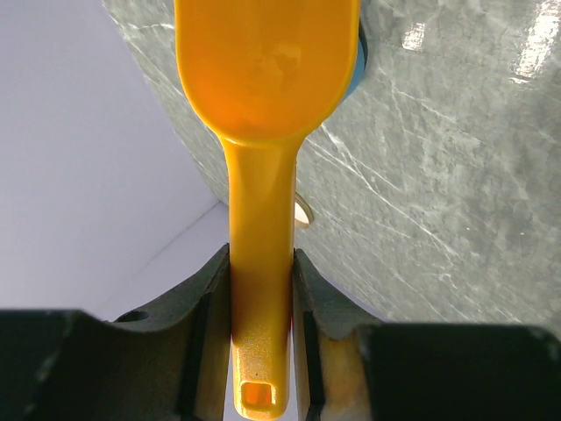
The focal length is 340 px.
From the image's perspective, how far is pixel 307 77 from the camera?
0.102 m

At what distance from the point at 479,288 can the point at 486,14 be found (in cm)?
27.0

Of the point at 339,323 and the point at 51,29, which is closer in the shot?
the point at 339,323

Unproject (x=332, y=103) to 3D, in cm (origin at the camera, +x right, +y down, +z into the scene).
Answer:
(1.6, -3.4, 10.6)

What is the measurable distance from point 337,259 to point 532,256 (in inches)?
12.91

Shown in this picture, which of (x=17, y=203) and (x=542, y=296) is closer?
(x=542, y=296)

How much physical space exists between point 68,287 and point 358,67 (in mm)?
750

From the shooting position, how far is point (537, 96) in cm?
18.8

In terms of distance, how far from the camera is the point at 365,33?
9.32 inches

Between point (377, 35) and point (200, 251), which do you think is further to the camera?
point (200, 251)

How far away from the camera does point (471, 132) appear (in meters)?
0.232

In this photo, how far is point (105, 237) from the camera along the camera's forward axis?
0.740m

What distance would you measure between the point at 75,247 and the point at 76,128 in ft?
0.829

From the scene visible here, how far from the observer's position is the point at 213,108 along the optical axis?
0.351ft

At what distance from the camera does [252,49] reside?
3.91 inches

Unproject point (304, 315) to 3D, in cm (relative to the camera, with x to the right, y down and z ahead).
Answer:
(0.6, 2.3, 7.8)

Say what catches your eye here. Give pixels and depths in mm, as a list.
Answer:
- orange scoop [267, 61]: 100 mm

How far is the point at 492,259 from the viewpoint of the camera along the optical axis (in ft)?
1.011
